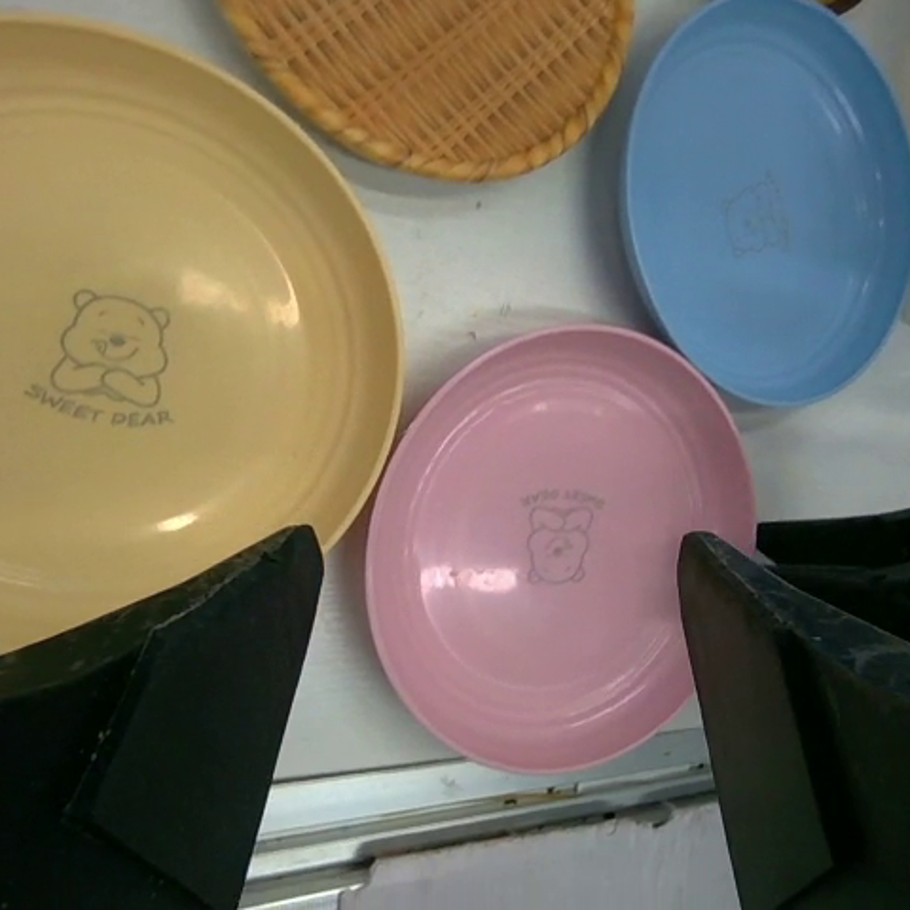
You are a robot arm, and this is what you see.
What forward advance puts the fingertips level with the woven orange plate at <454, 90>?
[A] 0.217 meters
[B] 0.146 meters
[A] 0.217 meters
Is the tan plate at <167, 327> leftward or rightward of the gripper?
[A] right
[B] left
[B] left
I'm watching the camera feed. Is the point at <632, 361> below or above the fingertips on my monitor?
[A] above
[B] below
[A] above
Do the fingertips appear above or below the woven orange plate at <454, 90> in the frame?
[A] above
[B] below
[B] below
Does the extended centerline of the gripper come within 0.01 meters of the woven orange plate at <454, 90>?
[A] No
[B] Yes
[A] No
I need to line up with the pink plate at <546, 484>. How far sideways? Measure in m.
0.016 meters right
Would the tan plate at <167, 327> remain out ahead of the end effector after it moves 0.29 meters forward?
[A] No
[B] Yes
[A] No
